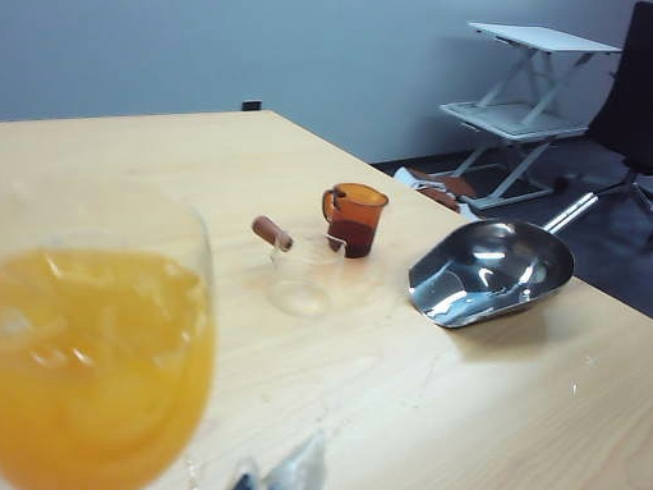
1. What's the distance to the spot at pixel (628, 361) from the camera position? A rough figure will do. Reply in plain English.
By my estimate, the spot at pixel (628, 361) is 0.5 metres from the camera.
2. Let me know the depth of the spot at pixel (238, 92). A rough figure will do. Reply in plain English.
In camera coordinates, the spot at pixel (238, 92) has a depth of 2.3 metres.
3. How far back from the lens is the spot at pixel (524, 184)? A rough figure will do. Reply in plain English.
The distance from the camera to the spot at pixel (524, 184) comes out to 3.3 metres.
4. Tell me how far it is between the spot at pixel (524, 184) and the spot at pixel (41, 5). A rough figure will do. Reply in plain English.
The spot at pixel (41, 5) lies at a distance from the spot at pixel (524, 184) of about 2.5 metres.
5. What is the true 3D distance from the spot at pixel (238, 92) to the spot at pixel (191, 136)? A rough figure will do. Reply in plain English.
The straight-line distance between the spot at pixel (238, 92) and the spot at pixel (191, 136) is 1.5 metres.
